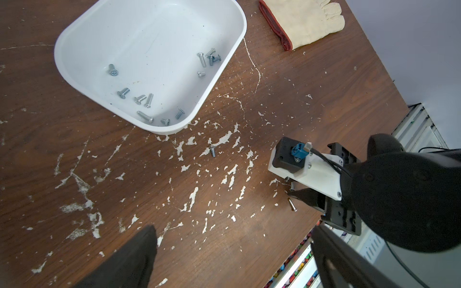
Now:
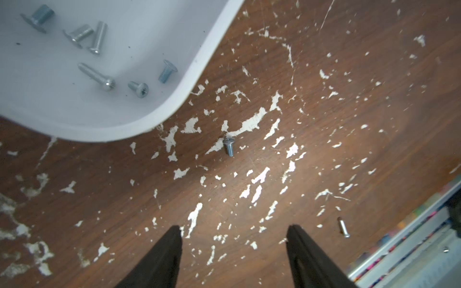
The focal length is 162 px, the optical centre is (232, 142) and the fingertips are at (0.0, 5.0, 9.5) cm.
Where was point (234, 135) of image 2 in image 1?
[215, 145]
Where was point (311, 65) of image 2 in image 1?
[253, 109]
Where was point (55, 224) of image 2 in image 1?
[108, 200]
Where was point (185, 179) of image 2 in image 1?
[188, 171]
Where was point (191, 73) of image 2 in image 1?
[195, 109]
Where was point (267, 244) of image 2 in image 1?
[242, 217]
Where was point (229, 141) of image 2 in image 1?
[213, 148]
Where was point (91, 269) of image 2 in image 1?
[125, 234]
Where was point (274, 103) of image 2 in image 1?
[235, 128]
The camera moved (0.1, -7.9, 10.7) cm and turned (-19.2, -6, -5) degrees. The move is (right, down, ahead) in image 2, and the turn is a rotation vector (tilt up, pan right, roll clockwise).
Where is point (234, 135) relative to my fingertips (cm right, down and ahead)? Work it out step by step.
In image 1: (215, 145)
Lens distortion: small
Without the rotation = (215, 145) rotated by (19.2, 6, 5) degrees = (234, 88)
Parallax in y = 88 − 135 = -47 px
Pixels from centre = 88 − 142 = -54 px
Depth = (focal length × move down − pixels from centre × move ahead) / parallax = (162 × (-7.9) − (-54) × 10.7) / (-47) = (-1279.8 − (-577.8)) / (-47) = -702 / (-47) = 14.9 cm
Right of the camera = (x − centre x) × depth / focal length = (234 − 232) × 14.9 / 162 = 0.2 cm
Down from the camera = (y − centre y) × depth / focal length = (135 − 142) × 14.9 / 162 = -0.6 cm
Offset = (right, down, depth) − fingertips = (0.2, -0.6, 14.9) − (0.0, 5.0, 9.5) = (0.2, -5.6, 5.4) cm
Between the fingers? no
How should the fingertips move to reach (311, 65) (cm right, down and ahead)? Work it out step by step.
In image 1: (253, 109)
Lens distortion: small
Without the rotation = (253, 109) rotated by (19.2, 6, 5) degrees = (281, 47)
Parallax in x = 281 − 311 = -30 px
Pixels from centre = 281 − 232 = 49 px
Depth = (focal length × move right − pixels from centre × move ahead) / parallax = (162 × 0.1 − 49 × 10.7) / (-30) = (16.2 − 524.3) / (-30) = -508.1 / (-30) = 16.9 cm
Right of the camera ≈ 8.2 cm
Down from the camera ≈ -7.5 cm
Offset = (right, down, depth) − fingertips = (8.2, -7.5, 16.9) − (0.0, 5.0, 9.5) = (8.2, -12.5, 7.4) cm
Between the fingers? no
